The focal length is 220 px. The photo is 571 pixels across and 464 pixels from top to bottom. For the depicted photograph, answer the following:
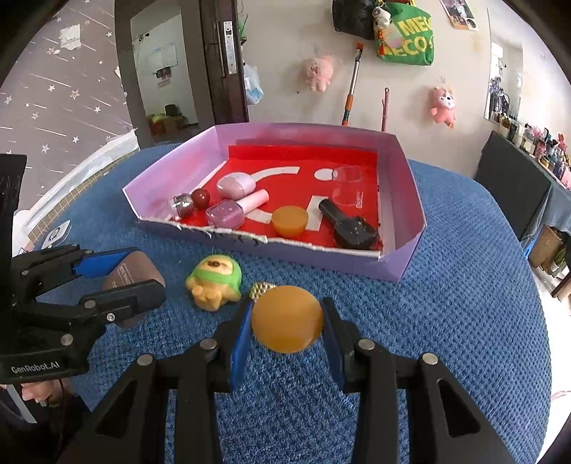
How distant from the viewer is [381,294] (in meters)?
0.171

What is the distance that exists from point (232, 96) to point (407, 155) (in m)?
1.096

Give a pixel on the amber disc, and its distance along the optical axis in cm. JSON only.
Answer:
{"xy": [287, 319], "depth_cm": 10.7}

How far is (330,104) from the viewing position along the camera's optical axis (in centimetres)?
110.1

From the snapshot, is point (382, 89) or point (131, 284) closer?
point (131, 284)

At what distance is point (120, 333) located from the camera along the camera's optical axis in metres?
0.153

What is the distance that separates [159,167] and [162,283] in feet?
0.700

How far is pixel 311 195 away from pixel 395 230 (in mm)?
117

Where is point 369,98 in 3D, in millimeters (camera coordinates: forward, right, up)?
(993, 487, 870)

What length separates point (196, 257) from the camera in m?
0.214

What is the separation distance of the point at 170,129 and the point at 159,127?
30.1 cm

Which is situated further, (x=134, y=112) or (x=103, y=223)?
(x=134, y=112)

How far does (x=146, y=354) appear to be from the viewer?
0.216 ft

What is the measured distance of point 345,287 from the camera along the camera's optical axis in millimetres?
179

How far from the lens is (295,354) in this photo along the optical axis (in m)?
0.143

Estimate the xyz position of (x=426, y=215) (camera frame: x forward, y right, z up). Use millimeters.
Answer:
(240, 182, 42)

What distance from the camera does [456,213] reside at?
24.2 cm

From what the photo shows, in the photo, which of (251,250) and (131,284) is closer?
(131,284)
